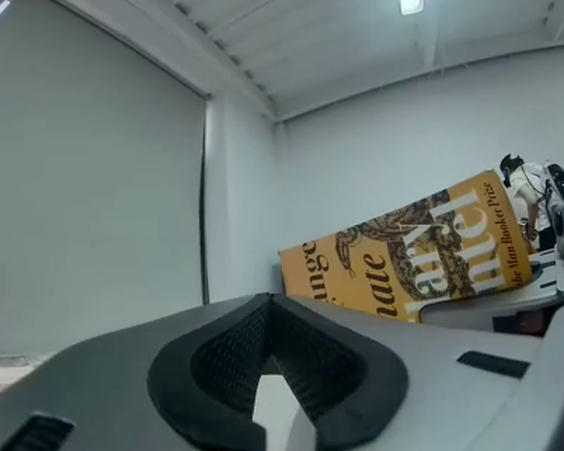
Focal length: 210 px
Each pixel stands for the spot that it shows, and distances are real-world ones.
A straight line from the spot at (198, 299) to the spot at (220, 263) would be 32.1 cm long.
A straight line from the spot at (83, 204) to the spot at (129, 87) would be 84.9 cm long.
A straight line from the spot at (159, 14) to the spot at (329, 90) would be 193.2 cm long.
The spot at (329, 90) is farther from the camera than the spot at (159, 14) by 127.3 cm.
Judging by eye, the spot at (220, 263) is 154.9 cm from the camera.
